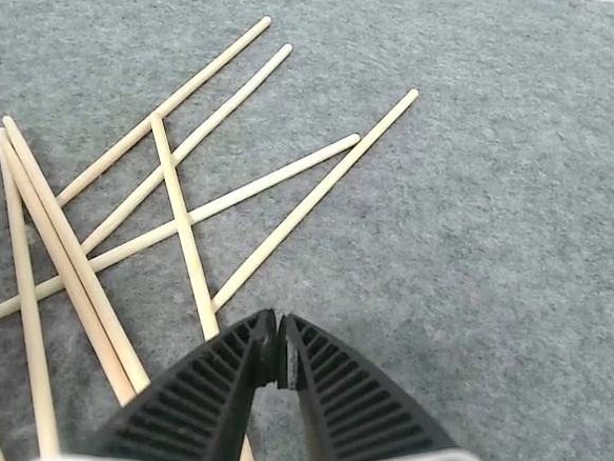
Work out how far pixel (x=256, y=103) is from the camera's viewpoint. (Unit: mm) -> about 265mm
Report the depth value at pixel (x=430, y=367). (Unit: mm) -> about 193mm
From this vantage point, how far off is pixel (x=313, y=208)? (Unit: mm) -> about 230mm
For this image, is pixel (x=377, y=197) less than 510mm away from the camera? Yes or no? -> yes
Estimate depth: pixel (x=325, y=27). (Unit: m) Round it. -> about 0.31m
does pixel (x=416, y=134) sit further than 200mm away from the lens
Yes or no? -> yes
